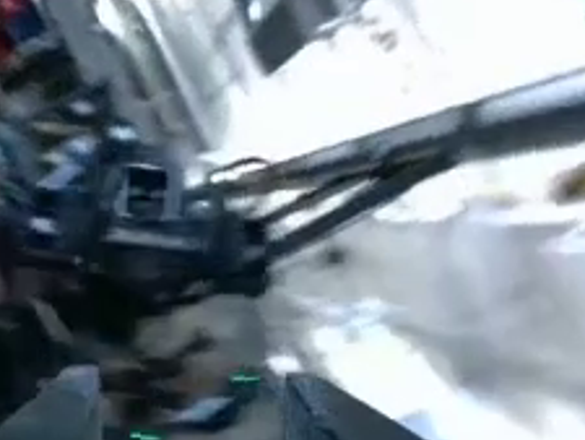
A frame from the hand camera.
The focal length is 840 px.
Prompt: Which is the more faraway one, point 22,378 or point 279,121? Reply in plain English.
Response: My answer is point 279,121.

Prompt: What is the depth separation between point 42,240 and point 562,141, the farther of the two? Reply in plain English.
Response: 2.25 m.

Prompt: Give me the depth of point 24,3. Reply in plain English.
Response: About 4.22 m.

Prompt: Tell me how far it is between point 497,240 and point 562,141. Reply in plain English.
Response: They're about 0.38 m apart.

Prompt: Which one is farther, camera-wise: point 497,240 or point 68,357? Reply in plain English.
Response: point 497,240

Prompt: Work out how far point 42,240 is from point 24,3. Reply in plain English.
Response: Roughly 3.97 m in a straight line.

